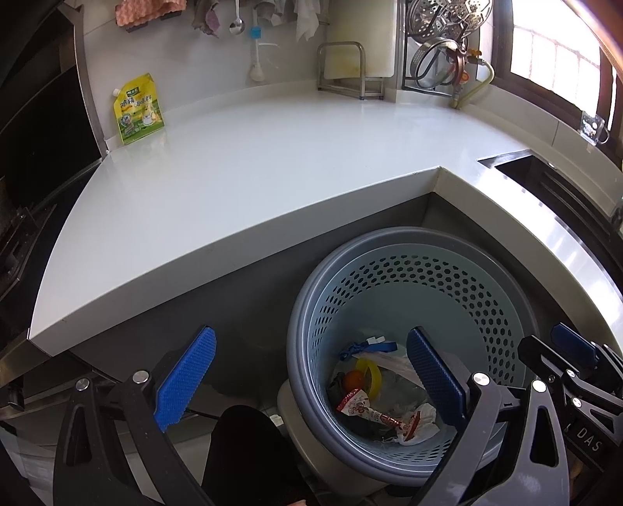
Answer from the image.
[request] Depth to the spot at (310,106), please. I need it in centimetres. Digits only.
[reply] 43.9
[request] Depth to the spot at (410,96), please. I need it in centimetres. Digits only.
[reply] 50.7
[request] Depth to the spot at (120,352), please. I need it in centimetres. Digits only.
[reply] 17.1
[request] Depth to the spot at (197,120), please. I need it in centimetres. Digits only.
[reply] 45.2
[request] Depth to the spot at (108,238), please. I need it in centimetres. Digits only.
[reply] 16.9
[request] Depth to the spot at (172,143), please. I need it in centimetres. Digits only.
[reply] 33.9
